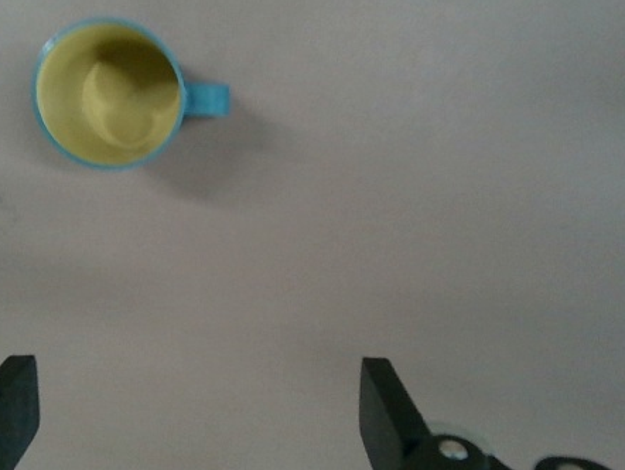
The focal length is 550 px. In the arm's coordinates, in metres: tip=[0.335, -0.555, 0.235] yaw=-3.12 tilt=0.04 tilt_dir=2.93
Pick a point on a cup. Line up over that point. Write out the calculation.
Cup: at (113, 96)
Where the gripper would land: (207, 233)
Gap right in the image ≈ -0.066 m
Gap up in the image ≈ 0.101 m
Image right, in the arm's axes = (cos(yaw), sin(yaw)) = (cos(-3.12), sin(-3.12)) = (-1.000, -0.022)
Image up, in the arm's axes = (-sin(yaw), cos(yaw)) = (0.022, -1.000)
Move = gap right · image right + gap up · image up = -0.066 · (-1.000, -0.022) + 0.101 · (0.022, -1.000) = (0.068, -0.100) m
Goal = tip + move = (0.335, -0.555) + (0.068, -0.100) = (0.403, -0.655) m
Distance to move = √(0.068² + (-0.100)²) = 0.121 m
Lined up before the move (within 0.02 m)? 0.121 ≥ 0.02, so no
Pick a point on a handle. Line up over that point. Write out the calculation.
Handle: at (208, 98)
Where the gripper would land: (207, 233)
Gap right in the image ≈ 0.003 m
Gap up in the image ≈ 0.095 m
Image right, in the arm's axes = (cos(yaw), sin(yaw)) = (cos(-3.12), sin(-3.12)) = (-1.000, -0.022)
Image up, in the arm's axes = (-sin(yaw), cos(yaw)) = (0.022, -1.000)
Move = gap right · image right + gap up · image up = 0.003 · (-1.000, -0.022) + 0.095 · (0.022, -1.000) = (-0.001, -0.095) m
Goal = tip + move = (0.335, -0.555) + (-0.001, -0.095) = (0.334, -0.650) m
Distance to move = √((-0.001)² + (-0.095)²) = 0.095 m
Lined up before the move (within 0.02 m)? 0.095 ≥ 0.02, so no
